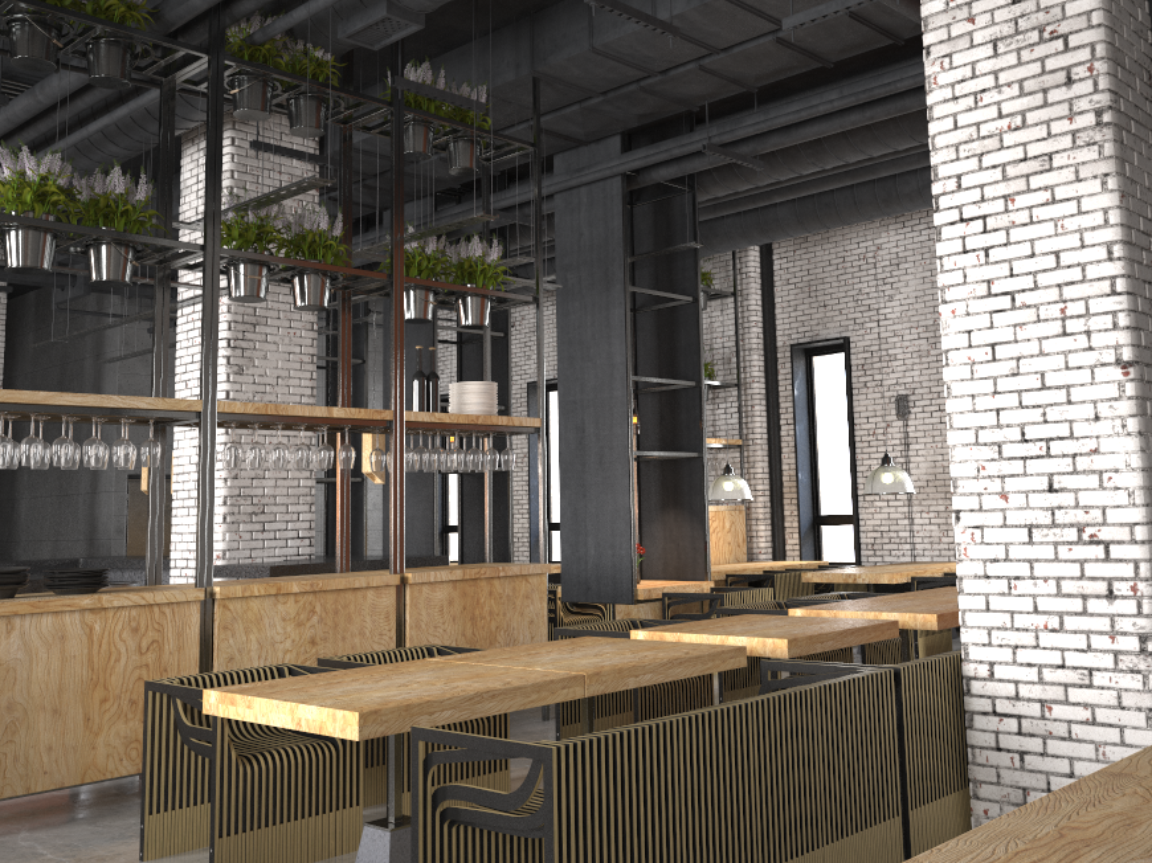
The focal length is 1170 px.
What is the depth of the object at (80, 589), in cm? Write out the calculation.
Edge pixels: (46, 584), (106, 587)
Actual size ~ 30.7 cm
Size in the image = sqrt((106 - 46)**2 + (587 - 584)**2) = 60 px
Depth = focal length * actual size / size in the image = 1170 * 30.7 / 60 = 598.6 cm
